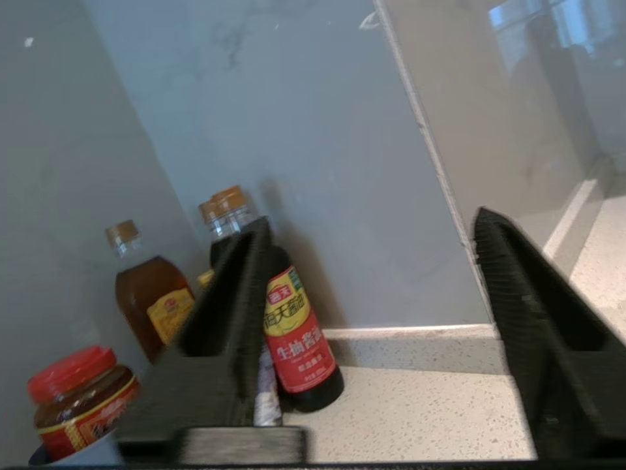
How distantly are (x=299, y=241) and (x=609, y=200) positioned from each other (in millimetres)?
558

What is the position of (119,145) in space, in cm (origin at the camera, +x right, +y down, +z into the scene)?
(-27.5, -12.8, 62.2)

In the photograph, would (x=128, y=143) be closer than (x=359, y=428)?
No

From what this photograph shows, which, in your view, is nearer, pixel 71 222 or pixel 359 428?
pixel 359 428

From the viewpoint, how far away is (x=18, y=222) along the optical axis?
20.73 inches

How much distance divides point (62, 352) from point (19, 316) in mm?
64

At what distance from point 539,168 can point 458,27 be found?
0.731 ft

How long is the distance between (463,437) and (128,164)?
1.817ft

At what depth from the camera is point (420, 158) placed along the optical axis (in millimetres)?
365

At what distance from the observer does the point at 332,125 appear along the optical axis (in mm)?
412

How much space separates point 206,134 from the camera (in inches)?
21.73

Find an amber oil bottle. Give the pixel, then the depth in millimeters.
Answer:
(148, 293), 516 millimeters

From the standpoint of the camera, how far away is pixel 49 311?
0.533m

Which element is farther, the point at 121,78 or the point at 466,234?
the point at 121,78

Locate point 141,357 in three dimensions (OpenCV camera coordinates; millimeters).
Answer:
(-235, 169, 595)

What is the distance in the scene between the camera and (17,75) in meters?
0.552

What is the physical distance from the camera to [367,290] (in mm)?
464

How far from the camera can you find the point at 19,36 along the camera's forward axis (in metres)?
0.562

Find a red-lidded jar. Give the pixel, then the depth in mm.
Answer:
[79,397], 390 mm

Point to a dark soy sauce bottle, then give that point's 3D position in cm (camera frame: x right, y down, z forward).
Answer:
[299, 339], at (-1.3, 11.0, 44.6)
